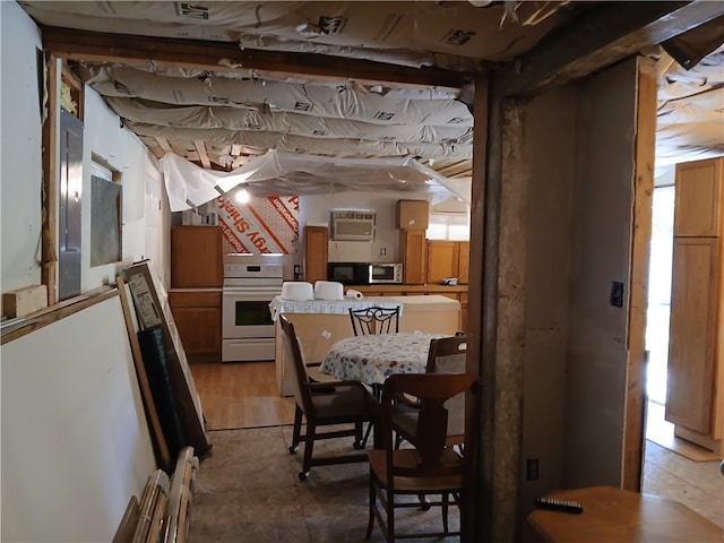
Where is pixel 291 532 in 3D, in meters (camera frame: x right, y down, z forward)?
(-0.36, 1.33, 2.46)

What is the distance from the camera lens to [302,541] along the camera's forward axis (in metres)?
2.38

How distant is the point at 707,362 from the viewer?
3.58 meters

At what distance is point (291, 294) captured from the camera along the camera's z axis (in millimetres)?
4695

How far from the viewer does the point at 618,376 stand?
194 cm

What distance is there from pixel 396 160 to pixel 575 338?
268cm

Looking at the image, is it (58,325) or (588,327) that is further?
(588,327)

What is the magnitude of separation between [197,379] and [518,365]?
3.94 meters

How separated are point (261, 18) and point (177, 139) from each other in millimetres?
2296

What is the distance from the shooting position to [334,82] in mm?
2225

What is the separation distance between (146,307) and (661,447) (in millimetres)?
3863

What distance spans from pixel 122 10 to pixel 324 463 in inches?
102

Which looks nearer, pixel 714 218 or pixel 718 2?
pixel 718 2

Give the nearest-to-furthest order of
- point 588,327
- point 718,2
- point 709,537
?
point 718,2 → point 709,537 → point 588,327

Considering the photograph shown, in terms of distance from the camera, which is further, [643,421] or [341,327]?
[341,327]

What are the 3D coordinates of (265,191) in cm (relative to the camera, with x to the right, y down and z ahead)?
(-117, -97, 585)

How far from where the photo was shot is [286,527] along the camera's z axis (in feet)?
8.18

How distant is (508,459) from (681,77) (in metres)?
1.89

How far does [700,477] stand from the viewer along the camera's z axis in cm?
316

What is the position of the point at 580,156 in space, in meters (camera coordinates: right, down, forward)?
(0.98, -0.51, 2.15)

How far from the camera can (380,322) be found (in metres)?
4.81

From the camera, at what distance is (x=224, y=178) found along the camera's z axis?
450 cm

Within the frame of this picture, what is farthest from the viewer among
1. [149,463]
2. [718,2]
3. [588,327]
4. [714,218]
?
[714,218]
